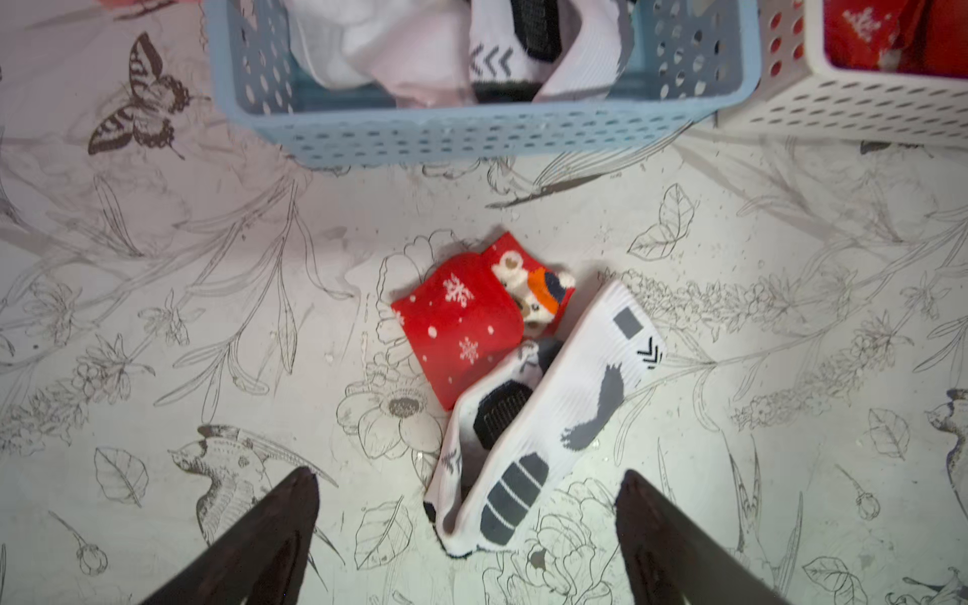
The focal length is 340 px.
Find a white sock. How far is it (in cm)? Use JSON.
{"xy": [613, 349], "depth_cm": 25.5}
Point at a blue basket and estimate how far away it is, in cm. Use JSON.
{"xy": [690, 74], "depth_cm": 22.4}
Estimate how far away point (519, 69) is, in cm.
21.1
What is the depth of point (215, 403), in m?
0.25
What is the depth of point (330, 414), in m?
0.26
